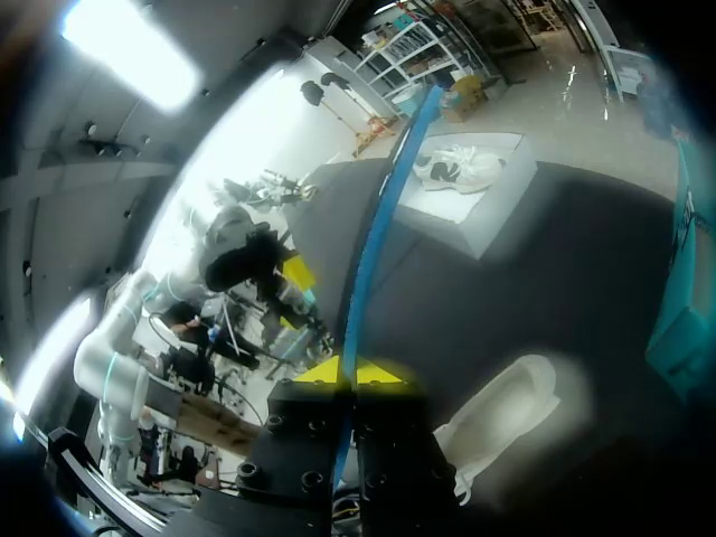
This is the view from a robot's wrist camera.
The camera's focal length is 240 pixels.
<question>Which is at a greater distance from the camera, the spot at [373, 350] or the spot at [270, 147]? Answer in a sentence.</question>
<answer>Checking the spot at [373, 350] against the spot at [270, 147], the farther from the camera turns out to be the spot at [270, 147].</answer>
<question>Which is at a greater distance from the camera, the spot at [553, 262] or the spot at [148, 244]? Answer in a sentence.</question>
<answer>Checking the spot at [553, 262] against the spot at [148, 244], the farther from the camera turns out to be the spot at [148, 244].</answer>
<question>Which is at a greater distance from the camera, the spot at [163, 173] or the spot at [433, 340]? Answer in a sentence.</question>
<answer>Checking the spot at [163, 173] against the spot at [433, 340], the farther from the camera turns out to be the spot at [163, 173].</answer>
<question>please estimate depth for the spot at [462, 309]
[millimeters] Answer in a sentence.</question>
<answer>As far as I can tell, the spot at [462, 309] is 388 mm from the camera.</answer>
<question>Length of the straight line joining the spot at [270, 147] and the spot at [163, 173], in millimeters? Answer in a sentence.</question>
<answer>The direct distance between the spot at [270, 147] and the spot at [163, 173] works out to 2091 mm.</answer>
